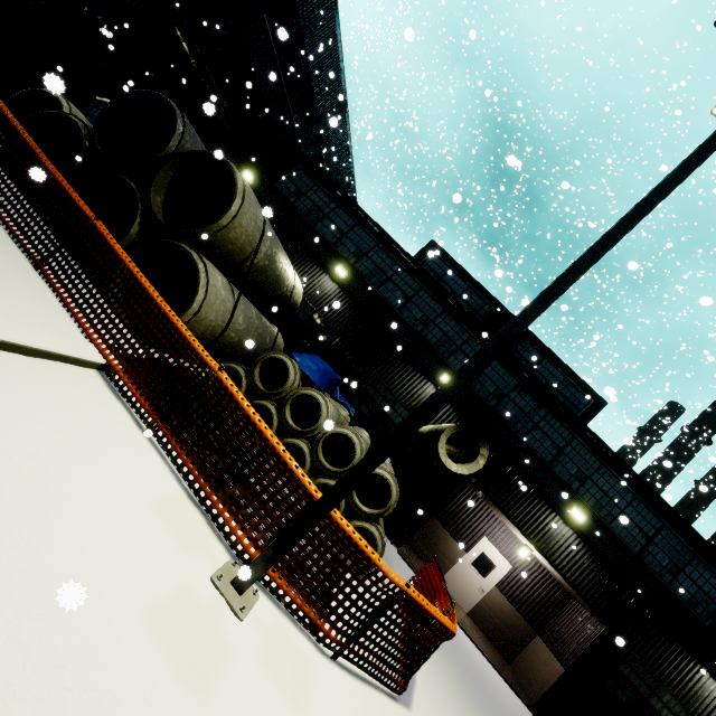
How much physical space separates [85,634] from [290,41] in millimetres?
24301

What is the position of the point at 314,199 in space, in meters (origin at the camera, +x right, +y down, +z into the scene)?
(-1.84, -6.76, 15.28)

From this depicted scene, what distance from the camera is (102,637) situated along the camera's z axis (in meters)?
2.35

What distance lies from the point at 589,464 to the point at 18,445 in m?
14.9

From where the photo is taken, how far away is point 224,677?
2.90 m

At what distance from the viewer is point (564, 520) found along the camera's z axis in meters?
12.2

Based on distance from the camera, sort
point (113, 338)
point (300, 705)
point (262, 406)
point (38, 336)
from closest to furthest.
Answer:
point (300, 705), point (38, 336), point (113, 338), point (262, 406)

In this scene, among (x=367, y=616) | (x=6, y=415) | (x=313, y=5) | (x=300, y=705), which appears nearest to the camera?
(x=6, y=415)

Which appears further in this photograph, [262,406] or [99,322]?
[262,406]

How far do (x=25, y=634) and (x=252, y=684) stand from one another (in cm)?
187

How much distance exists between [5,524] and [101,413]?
1.91m

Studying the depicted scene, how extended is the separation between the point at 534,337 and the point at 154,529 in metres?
16.6

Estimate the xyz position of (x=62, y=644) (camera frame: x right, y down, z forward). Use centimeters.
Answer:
(-178, 172, 215)

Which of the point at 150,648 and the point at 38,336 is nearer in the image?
the point at 150,648

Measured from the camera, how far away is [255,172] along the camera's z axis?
15.5 meters

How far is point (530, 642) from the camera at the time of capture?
521 inches

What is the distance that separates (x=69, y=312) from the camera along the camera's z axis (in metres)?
4.98

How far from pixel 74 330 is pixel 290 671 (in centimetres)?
479

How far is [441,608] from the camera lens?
6.19 m

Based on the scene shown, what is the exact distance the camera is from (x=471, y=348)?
13.6 meters

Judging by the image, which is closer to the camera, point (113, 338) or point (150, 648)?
point (150, 648)

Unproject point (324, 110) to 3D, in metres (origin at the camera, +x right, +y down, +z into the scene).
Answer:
(-2.15, -16.13, 23.30)

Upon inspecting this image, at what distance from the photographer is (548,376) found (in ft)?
53.2
